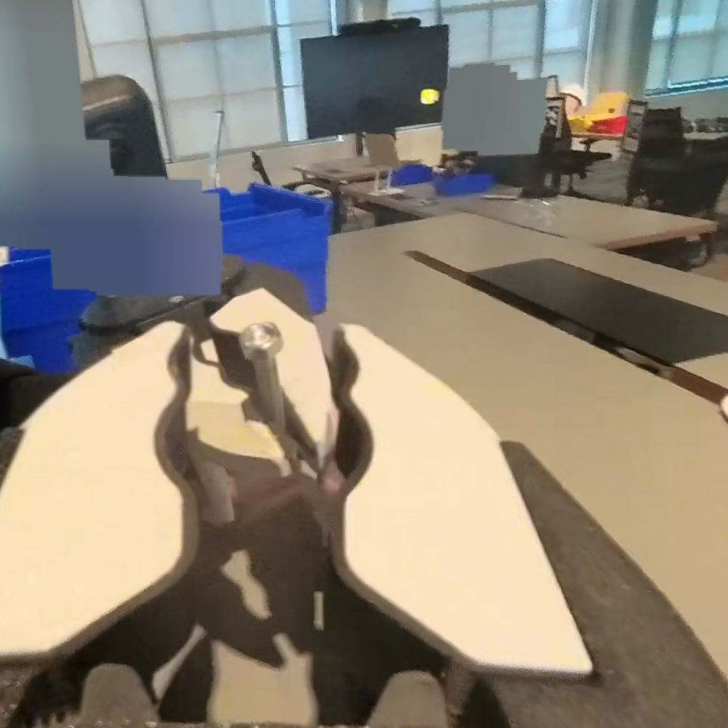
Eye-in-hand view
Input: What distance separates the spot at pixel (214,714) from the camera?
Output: 19.4 centimeters.
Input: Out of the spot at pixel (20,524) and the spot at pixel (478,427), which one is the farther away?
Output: The spot at pixel (478,427) is deeper.
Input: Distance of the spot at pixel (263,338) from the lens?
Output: The camera is 14.0 centimeters from the spot at pixel (263,338).
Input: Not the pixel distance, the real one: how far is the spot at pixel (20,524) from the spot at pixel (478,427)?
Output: I get 6.9 centimeters.
